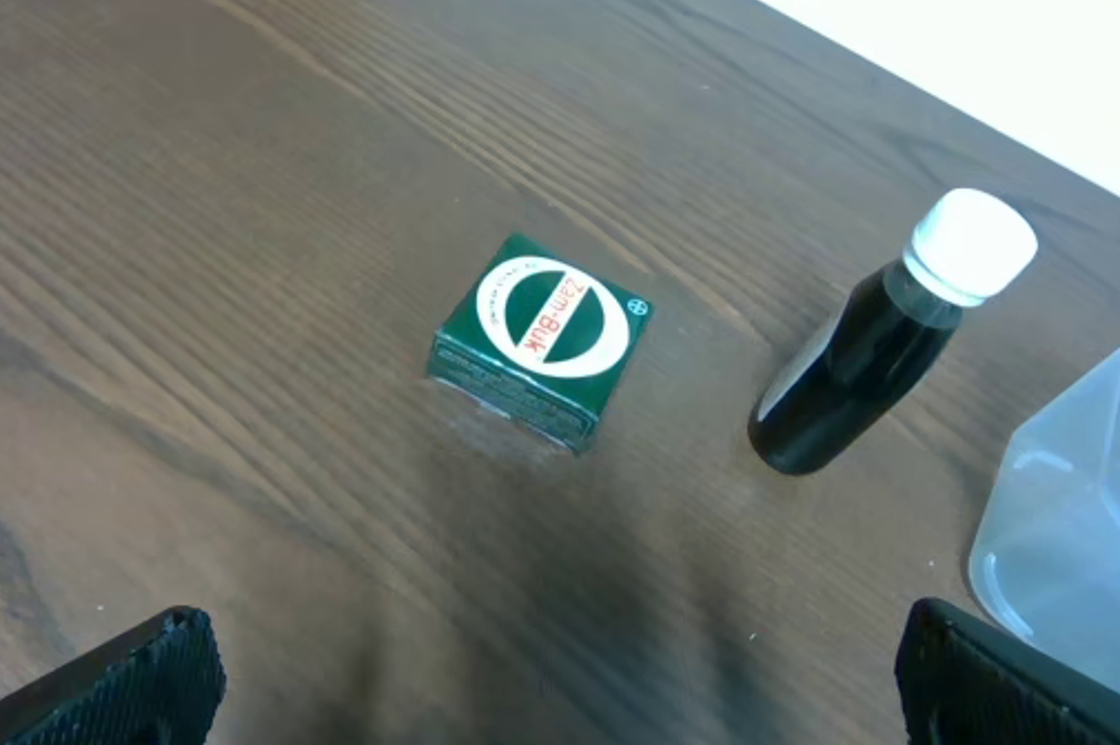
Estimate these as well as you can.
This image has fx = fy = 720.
Width of the white cap located at column 972, row 245 greater than 1.7 centimeters?
Answer:
yes
How wide is the dark bottle located at column 863, row 358, so I know how far to open the claw in cm?
Answer:
3.3 centimeters
Could you tell me the width of the small green box located at column 540, row 333 in cm?
Answer:
6.0 centimeters
I need to know which of the white cap located at column 972, row 245 and the small green box located at column 540, row 333 is farther from the camera.
Answer:
the small green box
Please estimate the real-world length of the dark bottle located at column 863, row 358, taking its longest visible dimension. Answer in cm.
Answer:
11.6 centimeters
What distance separates the container located at column 1110, row 539 from the camera in cm?
Answer:
21.8 centimeters
